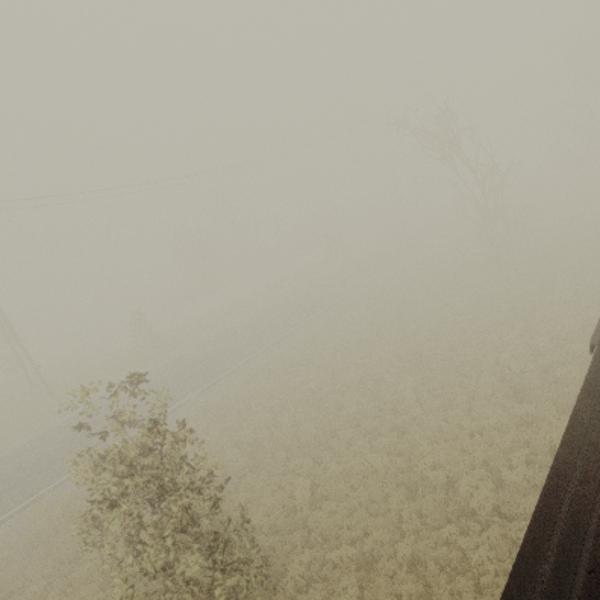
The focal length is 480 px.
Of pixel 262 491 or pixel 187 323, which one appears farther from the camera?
pixel 187 323

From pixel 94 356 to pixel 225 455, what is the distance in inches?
980

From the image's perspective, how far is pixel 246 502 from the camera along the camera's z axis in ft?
47.4

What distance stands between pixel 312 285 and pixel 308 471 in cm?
2556

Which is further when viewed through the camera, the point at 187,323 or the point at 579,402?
the point at 187,323

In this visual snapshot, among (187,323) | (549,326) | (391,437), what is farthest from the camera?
(187,323)

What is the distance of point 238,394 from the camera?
72.1ft

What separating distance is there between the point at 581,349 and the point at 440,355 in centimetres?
512

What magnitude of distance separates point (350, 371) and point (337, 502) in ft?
25.3

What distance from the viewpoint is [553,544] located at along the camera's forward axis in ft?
10.1

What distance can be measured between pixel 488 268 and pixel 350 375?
1368 centimetres

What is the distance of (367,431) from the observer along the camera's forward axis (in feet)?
53.0

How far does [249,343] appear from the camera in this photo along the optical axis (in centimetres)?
2956

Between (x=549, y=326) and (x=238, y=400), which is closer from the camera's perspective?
(x=549, y=326)

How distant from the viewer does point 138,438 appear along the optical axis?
10.4 metres

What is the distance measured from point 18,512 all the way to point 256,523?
10942 millimetres

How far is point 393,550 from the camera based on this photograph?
1037 centimetres

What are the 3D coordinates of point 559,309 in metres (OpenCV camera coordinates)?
(11.05, 0.40, 19.27)

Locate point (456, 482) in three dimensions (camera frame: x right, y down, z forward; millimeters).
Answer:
(4152, 4838, 11933)

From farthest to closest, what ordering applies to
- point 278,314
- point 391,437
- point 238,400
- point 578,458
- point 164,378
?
point 278,314
point 164,378
point 238,400
point 391,437
point 578,458
